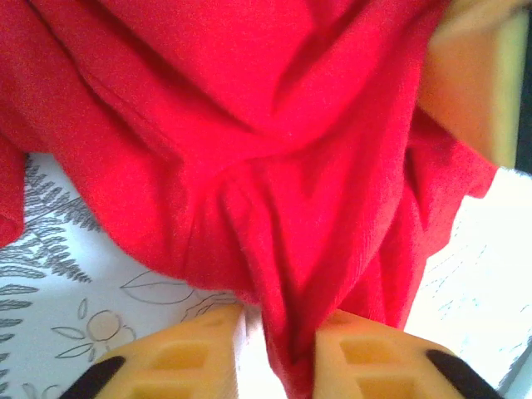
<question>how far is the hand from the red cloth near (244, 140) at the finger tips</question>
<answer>51 millimeters away.</answer>
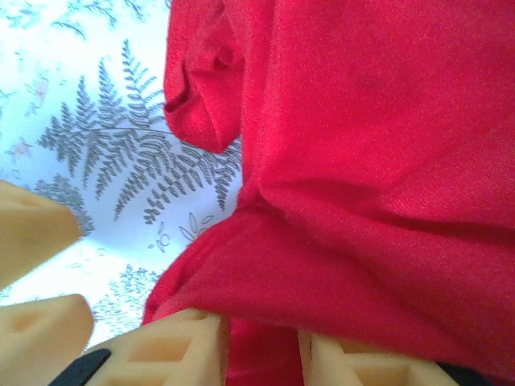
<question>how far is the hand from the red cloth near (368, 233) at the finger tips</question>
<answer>40 millimeters away.</answer>
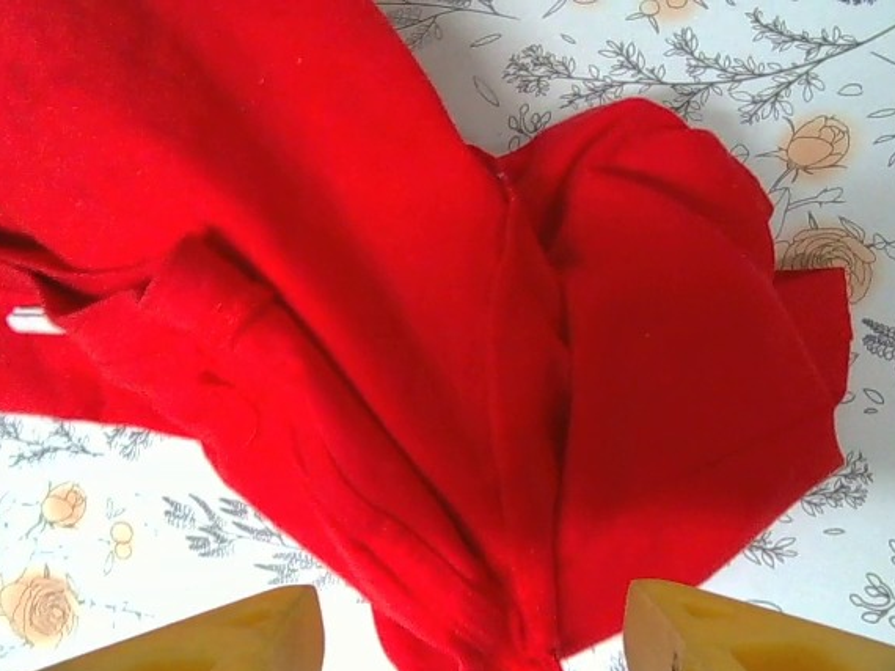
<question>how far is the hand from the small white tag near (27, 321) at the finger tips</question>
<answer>199 millimeters away.</answer>
